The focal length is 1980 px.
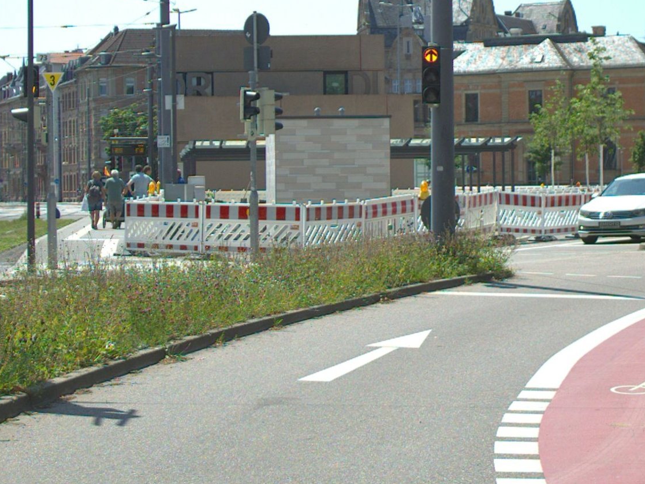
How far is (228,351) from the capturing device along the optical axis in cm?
1730

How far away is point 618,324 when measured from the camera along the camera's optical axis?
20.8 meters

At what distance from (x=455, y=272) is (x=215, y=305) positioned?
29.5ft

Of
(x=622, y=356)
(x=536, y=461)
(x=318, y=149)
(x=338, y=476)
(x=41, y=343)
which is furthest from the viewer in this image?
(x=318, y=149)

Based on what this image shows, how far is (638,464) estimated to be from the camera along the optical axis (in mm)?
10956

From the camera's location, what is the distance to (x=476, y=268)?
88.3 feet

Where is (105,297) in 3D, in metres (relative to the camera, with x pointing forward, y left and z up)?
(18.35, 2.01, -0.52)

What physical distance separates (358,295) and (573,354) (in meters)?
5.19

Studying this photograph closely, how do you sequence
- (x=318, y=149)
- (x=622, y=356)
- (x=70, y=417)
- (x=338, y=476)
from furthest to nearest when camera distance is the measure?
(x=318, y=149) > (x=622, y=356) > (x=70, y=417) > (x=338, y=476)

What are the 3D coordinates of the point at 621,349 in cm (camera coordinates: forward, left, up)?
(1784, -268, -96)

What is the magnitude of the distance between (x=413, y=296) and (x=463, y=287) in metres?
2.09

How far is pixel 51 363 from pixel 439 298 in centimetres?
1052

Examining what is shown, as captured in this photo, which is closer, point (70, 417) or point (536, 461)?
point (536, 461)

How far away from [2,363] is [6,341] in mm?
1639

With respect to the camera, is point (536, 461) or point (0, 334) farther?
point (0, 334)

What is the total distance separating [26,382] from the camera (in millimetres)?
12739

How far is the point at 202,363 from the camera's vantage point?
1623cm

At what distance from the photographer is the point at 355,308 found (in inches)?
856

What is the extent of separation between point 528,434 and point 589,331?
8022mm

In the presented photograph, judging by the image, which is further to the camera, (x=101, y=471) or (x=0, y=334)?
(x=0, y=334)

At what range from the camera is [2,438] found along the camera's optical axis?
11.6m

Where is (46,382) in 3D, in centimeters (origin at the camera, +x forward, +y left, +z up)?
(1360, 190, -96)

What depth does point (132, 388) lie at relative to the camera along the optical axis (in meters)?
14.2
